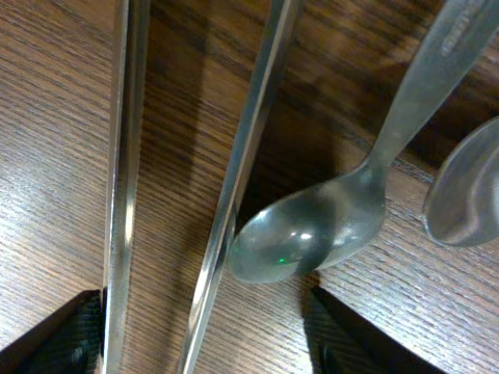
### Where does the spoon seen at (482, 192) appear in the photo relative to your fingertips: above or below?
Above

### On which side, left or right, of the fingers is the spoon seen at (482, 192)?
Right

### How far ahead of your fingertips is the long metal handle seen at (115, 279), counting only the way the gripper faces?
Around 0.9 cm

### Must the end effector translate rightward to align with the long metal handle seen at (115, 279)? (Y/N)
N

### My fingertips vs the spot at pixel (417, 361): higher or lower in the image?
Higher

